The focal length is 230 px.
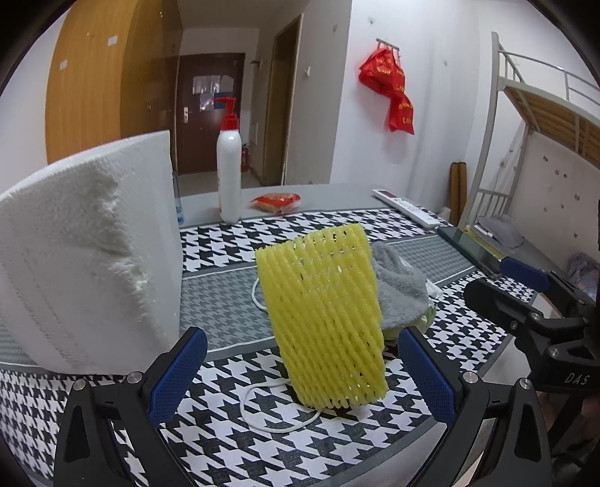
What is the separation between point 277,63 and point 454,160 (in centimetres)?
217.2

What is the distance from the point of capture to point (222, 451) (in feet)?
0.349

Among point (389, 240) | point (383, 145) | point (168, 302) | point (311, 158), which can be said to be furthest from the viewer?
point (311, 158)

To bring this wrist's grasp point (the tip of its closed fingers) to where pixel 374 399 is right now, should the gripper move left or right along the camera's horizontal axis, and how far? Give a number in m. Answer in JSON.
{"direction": "right", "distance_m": 0.047}

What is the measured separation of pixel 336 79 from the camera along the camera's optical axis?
1.088 metres

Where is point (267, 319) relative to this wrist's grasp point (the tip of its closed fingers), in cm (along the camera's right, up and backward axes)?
(-3.1, -2.0, -7.9)

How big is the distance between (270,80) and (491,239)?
2691mm

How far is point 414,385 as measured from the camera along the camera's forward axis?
0.516 ft

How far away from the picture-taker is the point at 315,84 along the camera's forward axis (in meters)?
1.311

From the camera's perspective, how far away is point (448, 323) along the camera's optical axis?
218 mm

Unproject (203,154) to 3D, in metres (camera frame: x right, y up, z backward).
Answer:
(-1.584, 1.705, -3.189)

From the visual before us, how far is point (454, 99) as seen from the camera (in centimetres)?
132.5

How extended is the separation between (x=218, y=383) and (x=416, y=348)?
0.141 metres

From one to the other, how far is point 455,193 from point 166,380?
249.3 cm

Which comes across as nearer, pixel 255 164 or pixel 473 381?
pixel 473 381

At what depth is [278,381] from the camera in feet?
0.520

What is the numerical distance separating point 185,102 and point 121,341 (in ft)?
12.607

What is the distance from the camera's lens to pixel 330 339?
125 millimetres

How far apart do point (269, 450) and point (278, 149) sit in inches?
112.92

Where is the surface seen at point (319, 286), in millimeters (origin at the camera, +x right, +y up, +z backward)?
(9, -14, -123)

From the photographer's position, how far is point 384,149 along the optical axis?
1412mm

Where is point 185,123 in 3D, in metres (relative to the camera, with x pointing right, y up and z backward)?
(-1.791, 2.115, -2.767)

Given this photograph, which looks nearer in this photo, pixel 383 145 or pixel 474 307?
pixel 474 307

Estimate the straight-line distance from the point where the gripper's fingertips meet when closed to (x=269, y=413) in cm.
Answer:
7.7

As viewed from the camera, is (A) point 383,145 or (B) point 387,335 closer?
(B) point 387,335

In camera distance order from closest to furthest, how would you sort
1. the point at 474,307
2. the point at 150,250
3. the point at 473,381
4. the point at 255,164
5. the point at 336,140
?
the point at 473,381
the point at 474,307
the point at 150,250
the point at 336,140
the point at 255,164

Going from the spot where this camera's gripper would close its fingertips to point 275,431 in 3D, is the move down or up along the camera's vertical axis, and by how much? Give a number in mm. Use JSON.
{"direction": "down", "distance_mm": 79}
